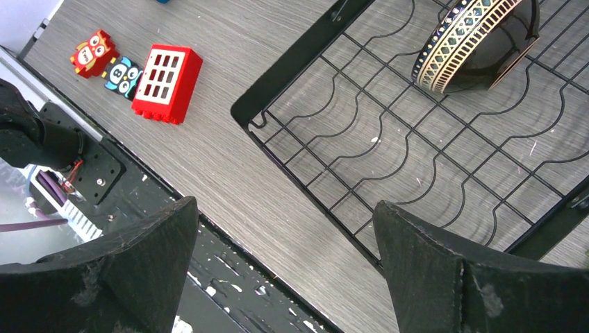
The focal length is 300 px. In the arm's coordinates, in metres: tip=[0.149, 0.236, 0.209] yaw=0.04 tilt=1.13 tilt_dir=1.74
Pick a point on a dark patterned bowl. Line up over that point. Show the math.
Dark patterned bowl: pixel (483, 37)
Spot straight below the gripper: (332, 225)
Gap right in the image ≈ 0.132 m
Gap up in the image ≈ 0.134 m
Image right, in the arm's axes = (cos(yaw), sin(yaw)) = (cos(0.04), sin(0.04)) = (0.999, 0.040)
Image up, in the arm's axes = (-sin(yaw), cos(yaw)) = (-0.040, 0.999)
Move = gap right · image right + gap up · image up = 0.132 · (0.999, 0.040) + 0.134 · (-0.040, 0.999) = (0.127, 0.139) m
Target = tip + move = (0.149, 0.236) + (0.127, 0.139) = (0.276, 0.375) m
Distance to move = √(0.127² + 0.139²) = 0.188 m
Lined up before the move (within 0.02 m)? 0.188 ≥ 0.02, so no
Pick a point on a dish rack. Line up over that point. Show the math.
Dish rack: pixel (473, 156)
Spot straight below the gripper: (332, 225)
Gap right in the image ≈ 0.143 m
Gap up in the image ≈ 0.066 m
Image right, in the arm's axes = (cos(yaw), sin(yaw)) = (cos(0.04), sin(0.04)) = (0.999, 0.040)
Image up, in the arm's axes = (-sin(yaw), cos(yaw)) = (-0.040, 0.999)
Move = gap right · image right + gap up · image up = 0.143 · (0.999, 0.040) + 0.066 · (-0.040, 0.999) = (0.140, 0.072) m
Target = tip + move = (0.149, 0.236) + (0.140, 0.072) = (0.289, 0.308) m
Distance to move = √(0.140² + 0.072²) = 0.157 m
Lined up before the move (within 0.02 m)? 0.157 ≥ 0.02, so no
